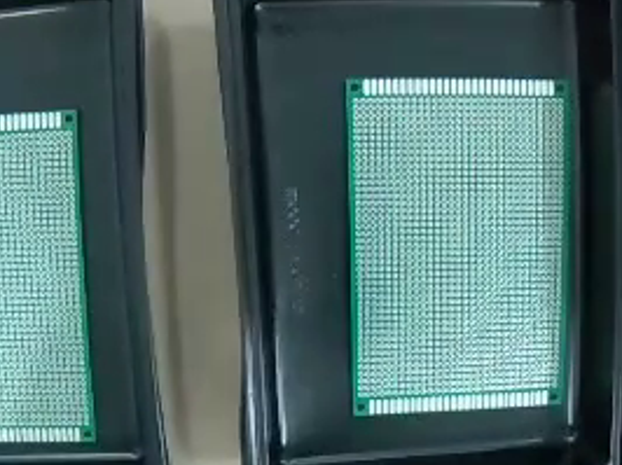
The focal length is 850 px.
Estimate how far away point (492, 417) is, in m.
0.309
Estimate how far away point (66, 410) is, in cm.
30.2
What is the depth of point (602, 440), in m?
0.291
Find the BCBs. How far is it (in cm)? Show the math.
Position in the image: (454, 246)
Endpoints: (458, 79), (464, 410)
Size in pixels = √((464 - 458)² + (410 - 79)²) = 331 px
Actual size ≈ 12.0 cm
Depth = focal length · actual size / size in pixels = 850 · 12.0 / 331 = 30.8 cm
